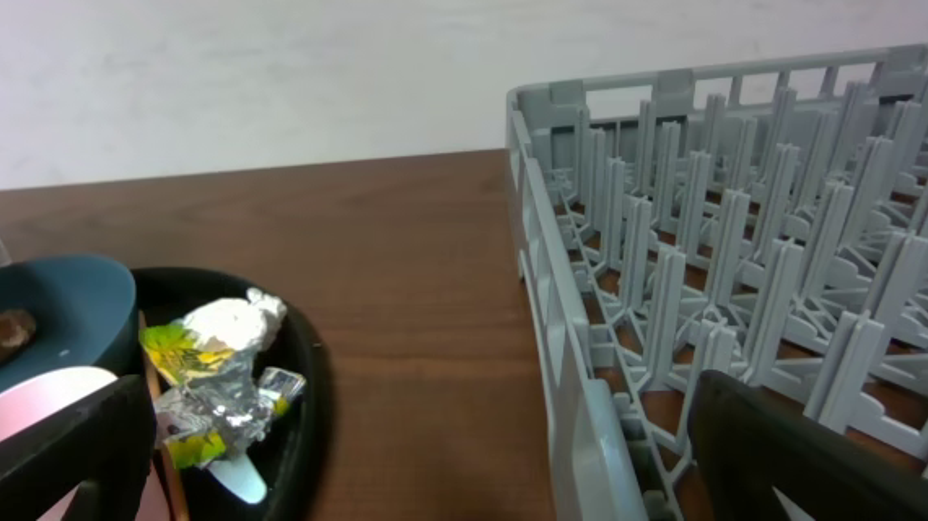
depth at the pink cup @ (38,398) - 22.6 centimetres
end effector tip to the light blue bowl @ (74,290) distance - 40.8 centimetres
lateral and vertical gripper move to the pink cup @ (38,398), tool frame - left 16.7 centimetres and down 9.1 centimetres
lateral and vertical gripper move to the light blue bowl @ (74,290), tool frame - left 26.9 centimetres and down 14.2 centimetres
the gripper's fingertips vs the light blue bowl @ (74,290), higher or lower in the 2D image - lower
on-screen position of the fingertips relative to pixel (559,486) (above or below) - above
